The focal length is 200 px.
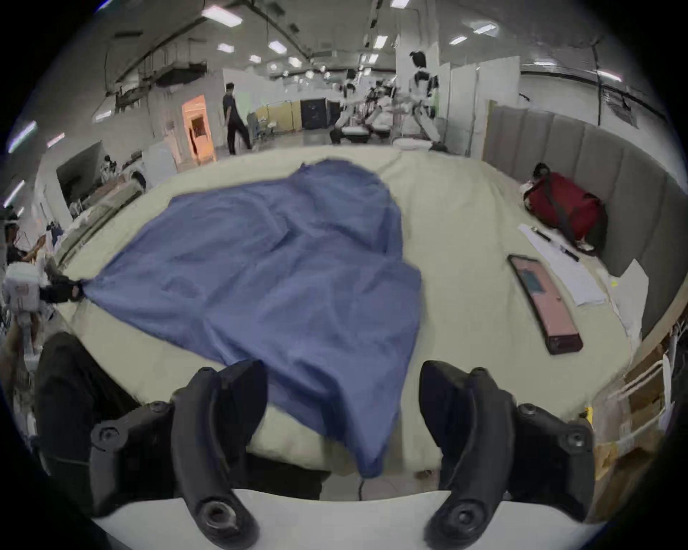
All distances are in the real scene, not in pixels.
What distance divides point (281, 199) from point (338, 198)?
0.12m

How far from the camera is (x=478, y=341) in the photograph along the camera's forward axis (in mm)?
162

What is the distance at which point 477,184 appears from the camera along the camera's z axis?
0.48 m

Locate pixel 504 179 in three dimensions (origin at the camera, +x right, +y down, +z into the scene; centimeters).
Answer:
(61.7, -36.8, 56.6)

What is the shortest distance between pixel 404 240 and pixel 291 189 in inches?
10.77

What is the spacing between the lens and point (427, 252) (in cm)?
25.1

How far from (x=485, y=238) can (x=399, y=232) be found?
0.15 m

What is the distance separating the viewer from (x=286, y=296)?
0.649ft

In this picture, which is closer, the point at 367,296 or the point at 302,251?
the point at 367,296

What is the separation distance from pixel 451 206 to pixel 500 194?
261 mm

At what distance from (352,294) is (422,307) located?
72 millimetres

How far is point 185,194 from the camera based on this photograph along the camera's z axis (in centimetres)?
48.4

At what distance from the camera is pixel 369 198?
33.1 cm

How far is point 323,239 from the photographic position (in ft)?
0.87

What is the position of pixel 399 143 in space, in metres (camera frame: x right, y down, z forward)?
(0.649, -1.550, 2.015)

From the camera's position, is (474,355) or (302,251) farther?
(302,251)

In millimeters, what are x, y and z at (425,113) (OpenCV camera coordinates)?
(953, -1892, 1751)

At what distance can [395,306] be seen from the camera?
19.2 centimetres

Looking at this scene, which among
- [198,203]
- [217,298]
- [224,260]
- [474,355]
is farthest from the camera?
[198,203]

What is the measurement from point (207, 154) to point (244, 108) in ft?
6.87

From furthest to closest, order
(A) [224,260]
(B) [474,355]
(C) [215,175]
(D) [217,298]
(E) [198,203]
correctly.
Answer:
(C) [215,175], (E) [198,203], (A) [224,260], (D) [217,298], (B) [474,355]

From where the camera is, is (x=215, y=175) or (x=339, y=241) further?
(x=215, y=175)

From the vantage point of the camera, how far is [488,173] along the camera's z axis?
0.61 meters
